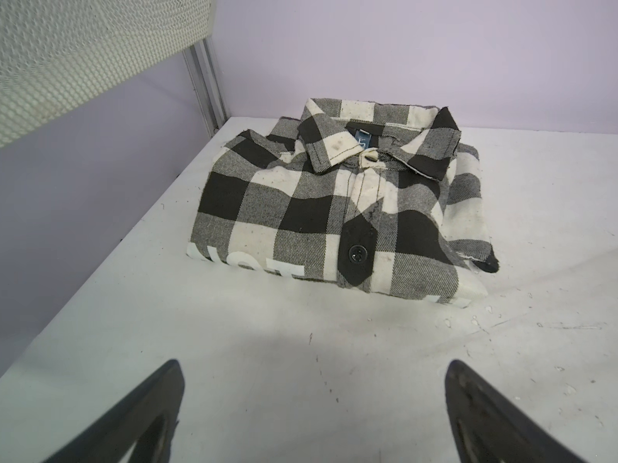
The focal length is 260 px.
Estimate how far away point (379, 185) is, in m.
0.22
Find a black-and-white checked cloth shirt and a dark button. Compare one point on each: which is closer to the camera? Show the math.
Black-and-white checked cloth shirt: pixel (316, 208), depth: about 21.3 cm
Dark button: pixel (357, 253), depth: about 18.1 cm
Compare the depths: 18.1 < 21.3
Answer: dark button
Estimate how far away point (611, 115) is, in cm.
34.5
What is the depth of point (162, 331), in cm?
19.3
